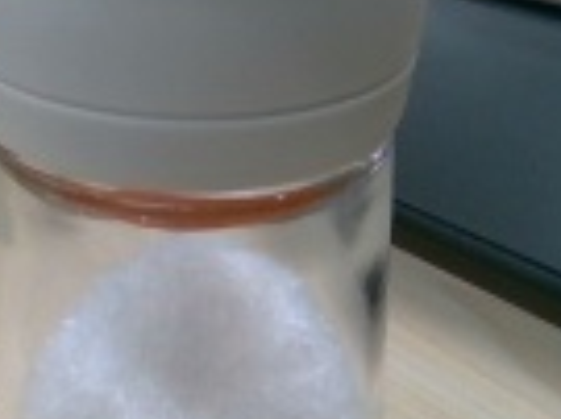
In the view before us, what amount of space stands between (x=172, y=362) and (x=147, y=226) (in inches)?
0.76

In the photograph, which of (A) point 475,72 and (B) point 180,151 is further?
(A) point 475,72

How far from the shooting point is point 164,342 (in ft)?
0.36

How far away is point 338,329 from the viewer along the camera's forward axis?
0.12m

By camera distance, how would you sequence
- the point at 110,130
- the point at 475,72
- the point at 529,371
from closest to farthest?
the point at 110,130, the point at 529,371, the point at 475,72

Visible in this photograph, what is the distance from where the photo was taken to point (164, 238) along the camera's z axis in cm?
10.5

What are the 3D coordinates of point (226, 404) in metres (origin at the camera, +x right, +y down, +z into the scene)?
(-0.007, 0.024, 0.116)

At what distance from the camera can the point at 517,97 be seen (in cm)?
38.0

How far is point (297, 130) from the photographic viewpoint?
0.10 metres

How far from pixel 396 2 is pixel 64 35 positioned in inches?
1.42

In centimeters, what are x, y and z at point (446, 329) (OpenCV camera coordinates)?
(4.5, 3.3, 26.6)

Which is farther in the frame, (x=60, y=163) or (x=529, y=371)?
(x=529, y=371)

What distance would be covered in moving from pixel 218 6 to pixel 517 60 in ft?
1.14

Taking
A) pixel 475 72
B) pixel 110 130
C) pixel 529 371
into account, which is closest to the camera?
pixel 110 130

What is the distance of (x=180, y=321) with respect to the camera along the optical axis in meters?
0.11

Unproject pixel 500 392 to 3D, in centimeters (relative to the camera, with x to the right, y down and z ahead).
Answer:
(5.5, 4.6, 24.8)

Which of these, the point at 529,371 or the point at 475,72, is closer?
the point at 529,371

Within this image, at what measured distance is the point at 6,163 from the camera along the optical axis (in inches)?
4.26

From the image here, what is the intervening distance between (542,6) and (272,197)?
400mm

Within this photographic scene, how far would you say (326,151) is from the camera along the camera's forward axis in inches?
4.07

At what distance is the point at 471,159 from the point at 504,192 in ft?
0.08

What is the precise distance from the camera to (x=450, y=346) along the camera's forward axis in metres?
0.26
